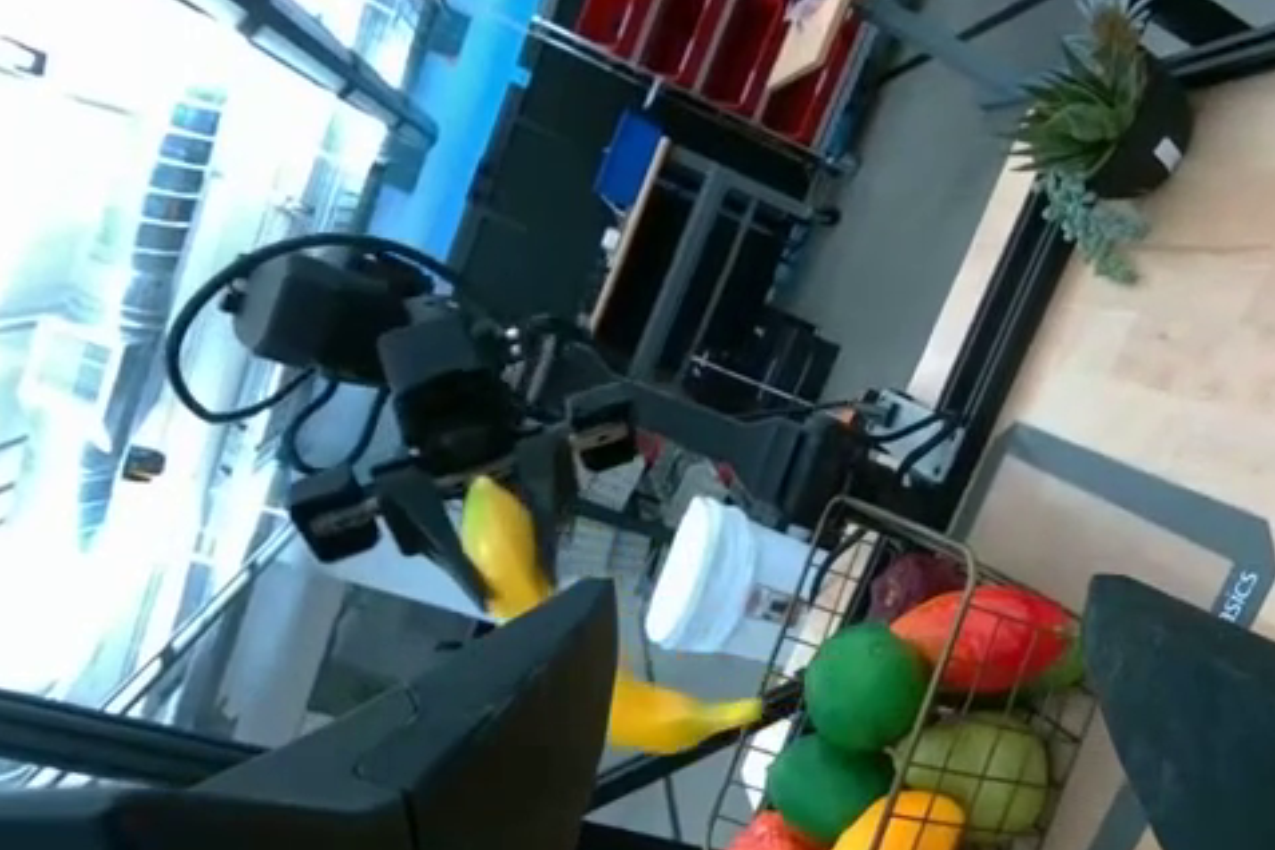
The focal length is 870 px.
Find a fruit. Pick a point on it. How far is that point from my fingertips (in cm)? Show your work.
Where the fingertips would meet: at (848, 610), depth ≈ 10.9 cm
Fruit: at (864, 680), depth ≈ 47.3 cm
Ahead = object depth - fingertip depth = 47.3 - 10.9 = 36.4 cm
Right of the fingertips ≈ 4.4 cm
Down from the fingertips ≈ 10.0 cm
Distance = √(ahead² + right² + down²) = √(36.4² + 4.4² + 10.0²) = 38.0 cm
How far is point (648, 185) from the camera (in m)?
4.06
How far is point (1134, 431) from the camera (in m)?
0.54
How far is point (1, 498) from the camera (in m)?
3.31
